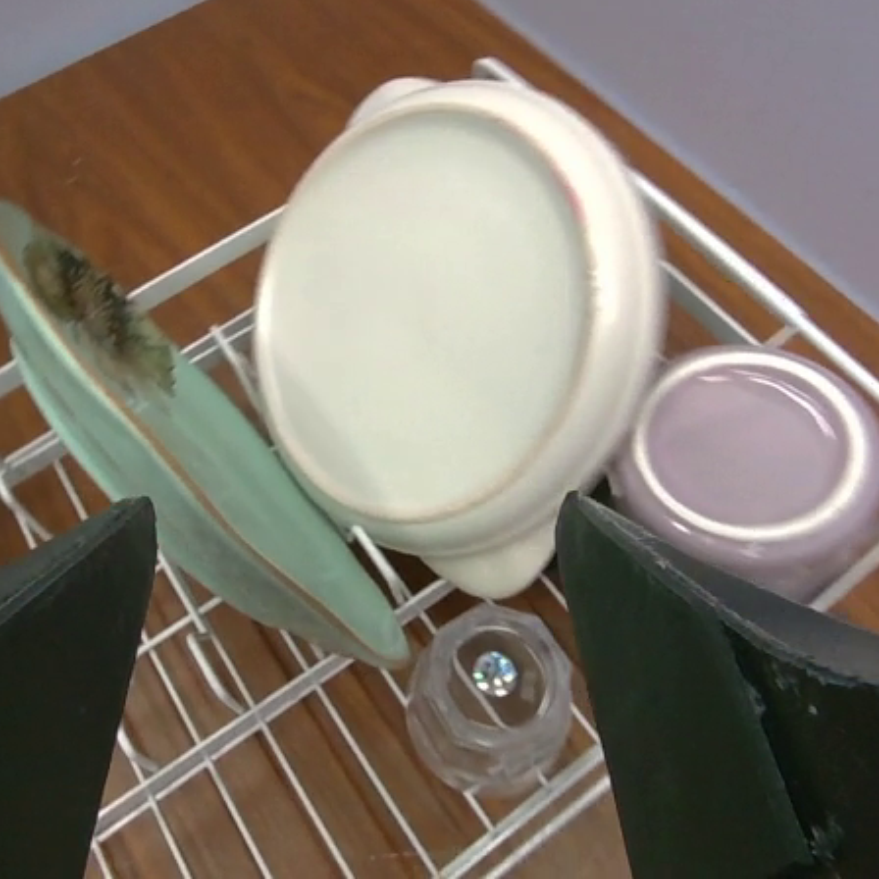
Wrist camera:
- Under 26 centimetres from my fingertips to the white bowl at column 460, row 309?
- Yes.
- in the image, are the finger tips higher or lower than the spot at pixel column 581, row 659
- Higher.
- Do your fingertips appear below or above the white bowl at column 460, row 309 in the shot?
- Below.
